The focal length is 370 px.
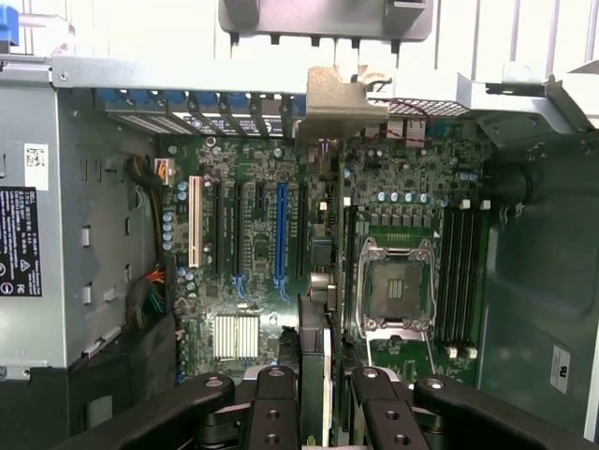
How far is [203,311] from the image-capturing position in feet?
1.196

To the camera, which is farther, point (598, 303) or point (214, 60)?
point (598, 303)

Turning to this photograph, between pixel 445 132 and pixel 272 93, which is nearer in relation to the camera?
pixel 272 93

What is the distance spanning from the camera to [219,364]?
1.216 feet

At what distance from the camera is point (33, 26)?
0.750 ft

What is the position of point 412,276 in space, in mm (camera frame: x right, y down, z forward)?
(113, 46, 366)

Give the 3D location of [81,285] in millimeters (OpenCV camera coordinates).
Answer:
(-139, 36, 234)

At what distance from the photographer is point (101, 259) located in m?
0.258

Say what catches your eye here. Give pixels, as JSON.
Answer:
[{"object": "gpu", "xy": [321, 367]}]

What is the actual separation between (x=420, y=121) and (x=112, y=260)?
0.913 feet

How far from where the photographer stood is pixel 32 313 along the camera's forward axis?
8.45 inches

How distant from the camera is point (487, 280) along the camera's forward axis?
0.367 meters

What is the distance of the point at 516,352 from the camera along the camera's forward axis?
31.8 centimetres

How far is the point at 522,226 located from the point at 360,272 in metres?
0.148

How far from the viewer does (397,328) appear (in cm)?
36.6

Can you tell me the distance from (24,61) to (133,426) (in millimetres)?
212

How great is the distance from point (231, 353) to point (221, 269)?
0.281 ft

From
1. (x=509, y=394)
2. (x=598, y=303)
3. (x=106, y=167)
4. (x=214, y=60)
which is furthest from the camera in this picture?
(x=509, y=394)
